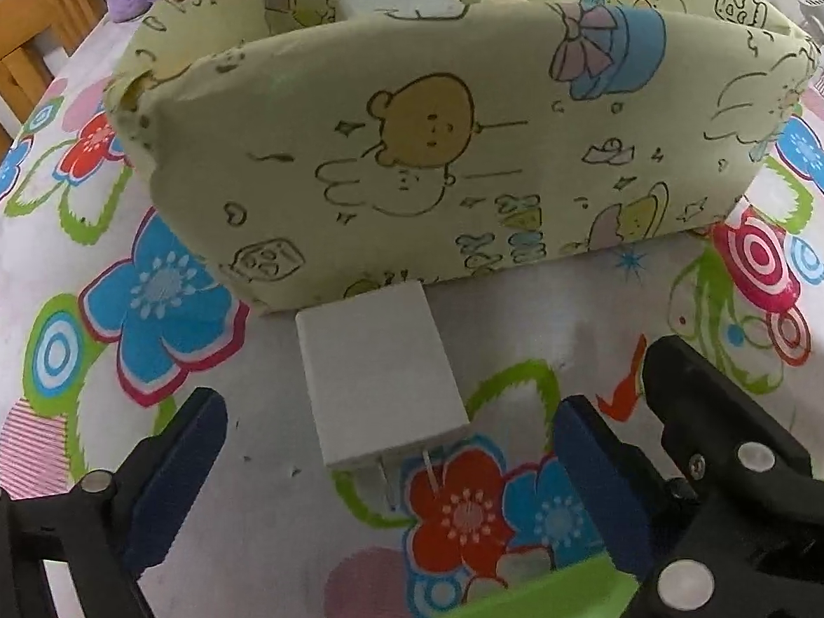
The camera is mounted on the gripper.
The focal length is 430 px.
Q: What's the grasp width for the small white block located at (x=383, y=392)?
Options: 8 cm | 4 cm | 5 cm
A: 4 cm
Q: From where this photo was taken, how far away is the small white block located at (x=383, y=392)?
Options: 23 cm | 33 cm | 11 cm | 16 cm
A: 11 cm
